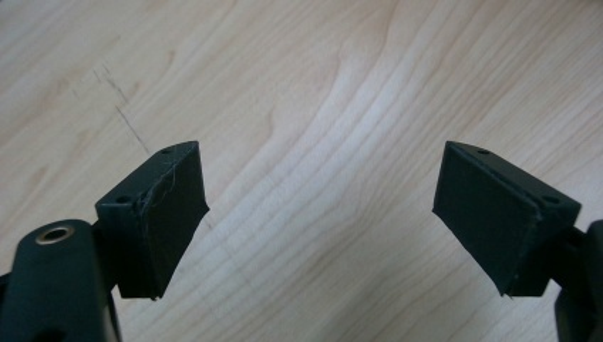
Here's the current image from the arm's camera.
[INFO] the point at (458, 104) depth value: 15cm
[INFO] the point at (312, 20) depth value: 19cm
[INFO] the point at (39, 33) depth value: 27cm
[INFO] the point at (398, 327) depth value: 12cm
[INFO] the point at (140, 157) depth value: 19cm
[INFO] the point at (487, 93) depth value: 14cm
